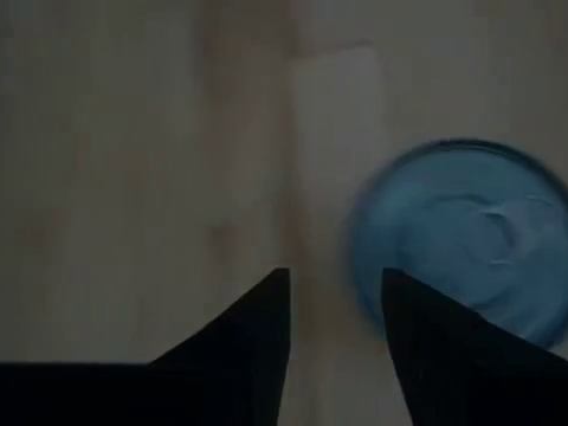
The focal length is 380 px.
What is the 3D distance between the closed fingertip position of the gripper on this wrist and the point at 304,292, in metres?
0.075

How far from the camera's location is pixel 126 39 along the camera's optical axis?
223 mm

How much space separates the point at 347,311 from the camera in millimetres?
176

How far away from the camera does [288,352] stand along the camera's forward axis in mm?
94

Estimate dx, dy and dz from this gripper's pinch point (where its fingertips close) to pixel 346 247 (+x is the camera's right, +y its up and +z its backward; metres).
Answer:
(0.014, 0.003, -0.071)

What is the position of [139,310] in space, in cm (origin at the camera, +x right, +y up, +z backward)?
(-7.5, -5.0, -20.0)

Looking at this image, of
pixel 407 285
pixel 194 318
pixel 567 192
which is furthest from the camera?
pixel 194 318

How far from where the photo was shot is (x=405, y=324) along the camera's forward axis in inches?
3.32

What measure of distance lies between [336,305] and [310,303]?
12 millimetres

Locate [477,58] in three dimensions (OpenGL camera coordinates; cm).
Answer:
(9.1, 7.3, -17.6)

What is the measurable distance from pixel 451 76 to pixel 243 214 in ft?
0.395

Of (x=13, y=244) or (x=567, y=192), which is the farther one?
(x=13, y=244)

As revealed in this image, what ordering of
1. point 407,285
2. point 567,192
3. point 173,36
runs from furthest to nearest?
point 173,36 → point 567,192 → point 407,285

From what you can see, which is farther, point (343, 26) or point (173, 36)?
point (173, 36)

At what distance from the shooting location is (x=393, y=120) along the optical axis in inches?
7.15

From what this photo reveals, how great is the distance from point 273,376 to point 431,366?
0.100 ft

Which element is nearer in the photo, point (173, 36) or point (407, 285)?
point (407, 285)

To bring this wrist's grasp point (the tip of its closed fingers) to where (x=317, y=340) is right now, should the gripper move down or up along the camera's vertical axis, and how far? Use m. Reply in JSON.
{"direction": "down", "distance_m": 0.040}

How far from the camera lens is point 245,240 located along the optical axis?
191 mm

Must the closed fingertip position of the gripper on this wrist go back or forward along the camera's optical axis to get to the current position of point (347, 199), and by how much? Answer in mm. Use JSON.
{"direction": "forward", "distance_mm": 74}

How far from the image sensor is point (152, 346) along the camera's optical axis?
0.643ft

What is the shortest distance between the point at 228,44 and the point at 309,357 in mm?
166

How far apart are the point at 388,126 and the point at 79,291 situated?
0.183m

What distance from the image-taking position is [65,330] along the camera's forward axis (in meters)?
0.208

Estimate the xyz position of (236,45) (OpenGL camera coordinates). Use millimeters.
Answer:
(-25, 89, -206)

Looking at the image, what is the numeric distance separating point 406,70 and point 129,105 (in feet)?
0.490

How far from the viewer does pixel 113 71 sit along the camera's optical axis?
0.222m
